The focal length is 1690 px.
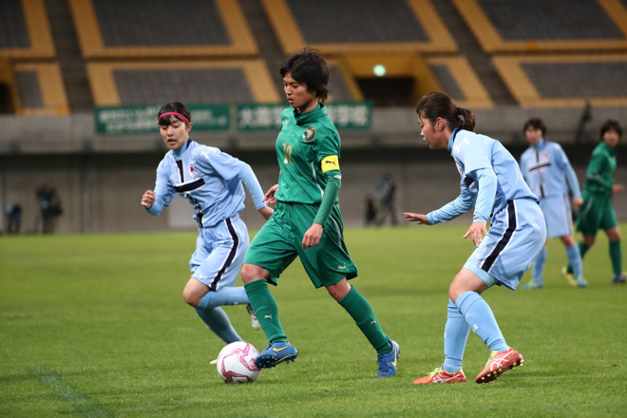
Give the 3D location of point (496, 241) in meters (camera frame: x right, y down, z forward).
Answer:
(1.05, 0.19, 9.68)

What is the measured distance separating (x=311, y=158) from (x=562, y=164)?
11809mm

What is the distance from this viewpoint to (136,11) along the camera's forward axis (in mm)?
78500

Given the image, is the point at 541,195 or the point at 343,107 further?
the point at 343,107

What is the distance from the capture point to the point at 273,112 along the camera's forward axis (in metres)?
65.7

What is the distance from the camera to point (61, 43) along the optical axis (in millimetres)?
74187

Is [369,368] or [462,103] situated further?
[462,103]

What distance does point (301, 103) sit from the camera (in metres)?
10.00

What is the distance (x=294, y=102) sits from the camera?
9.96 m

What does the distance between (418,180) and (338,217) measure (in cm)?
6127

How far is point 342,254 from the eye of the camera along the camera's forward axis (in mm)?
10180

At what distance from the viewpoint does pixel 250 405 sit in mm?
8797

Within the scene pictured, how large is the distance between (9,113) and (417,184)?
17301 mm

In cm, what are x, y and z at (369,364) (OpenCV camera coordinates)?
(38, 106, 1157)

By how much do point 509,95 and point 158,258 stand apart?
4078 cm

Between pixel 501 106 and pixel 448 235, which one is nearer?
pixel 448 235

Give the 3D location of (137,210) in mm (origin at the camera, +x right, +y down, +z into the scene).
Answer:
(-7149, 58, 68687)

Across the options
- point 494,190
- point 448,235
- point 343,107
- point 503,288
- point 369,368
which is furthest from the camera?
point 343,107

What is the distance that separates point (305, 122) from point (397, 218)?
5968 cm

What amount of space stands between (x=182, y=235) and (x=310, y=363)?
46.8 m

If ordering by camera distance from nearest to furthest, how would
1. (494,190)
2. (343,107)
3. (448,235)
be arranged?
(494,190) < (448,235) < (343,107)

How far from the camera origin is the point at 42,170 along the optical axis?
6669 cm

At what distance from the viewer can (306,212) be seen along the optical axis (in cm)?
1008
